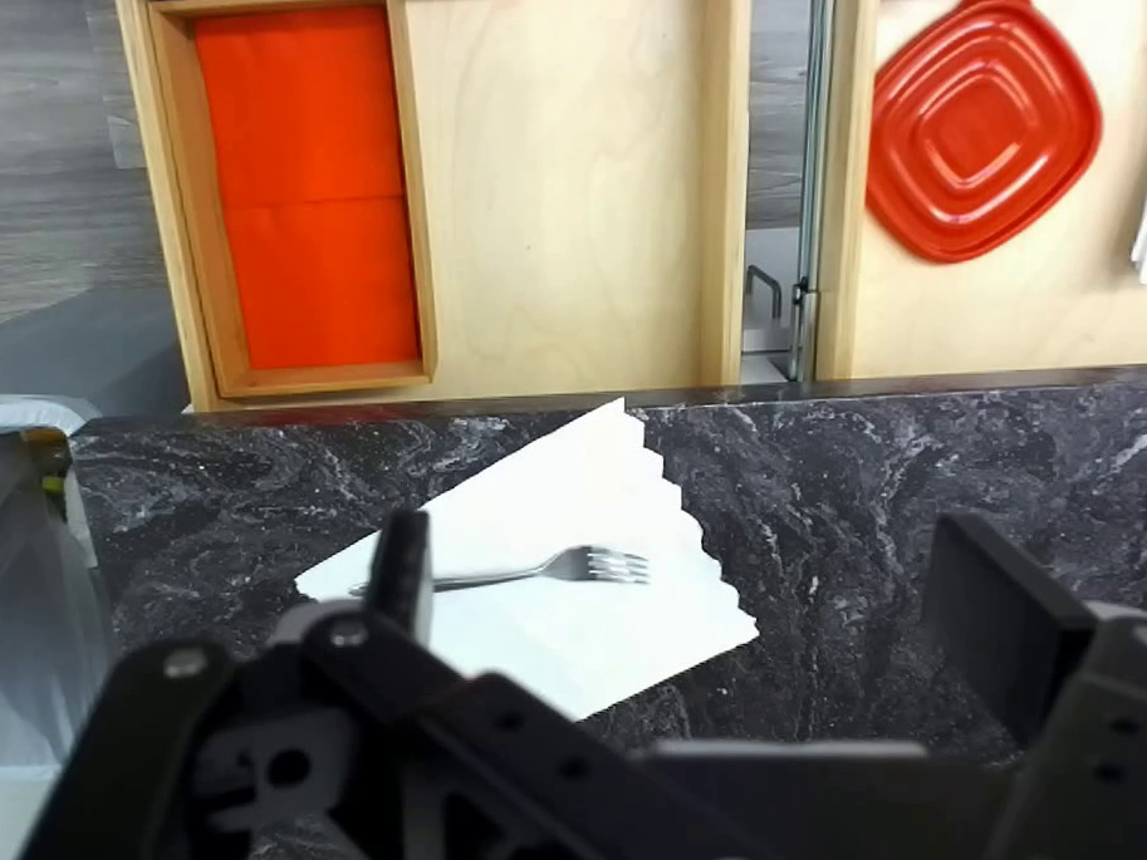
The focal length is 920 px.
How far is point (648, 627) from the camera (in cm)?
62.0
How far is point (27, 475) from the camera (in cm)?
119.4
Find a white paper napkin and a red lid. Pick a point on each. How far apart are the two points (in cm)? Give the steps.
White paper napkin: pixel (586, 642), depth ≈ 62.4 cm
Red lid: pixel (988, 114), depth ≈ 64.3 cm
Offset across the image ≈ 46.0 cm
Depth offset = 64.3 - 62.4 = 1.9 cm
Straight-line distance = √(offset across the image² + depth offset²) = √(46.0² + 1.9²) = 46.0 cm
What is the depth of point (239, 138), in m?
0.641
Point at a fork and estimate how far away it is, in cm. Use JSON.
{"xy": [586, 563], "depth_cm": 60.2}
